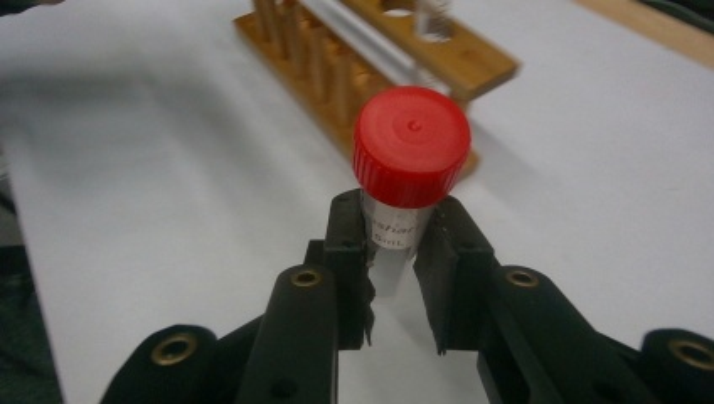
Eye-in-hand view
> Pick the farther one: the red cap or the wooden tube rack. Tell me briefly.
The wooden tube rack.
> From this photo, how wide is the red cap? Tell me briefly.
Something like 17 millimetres.
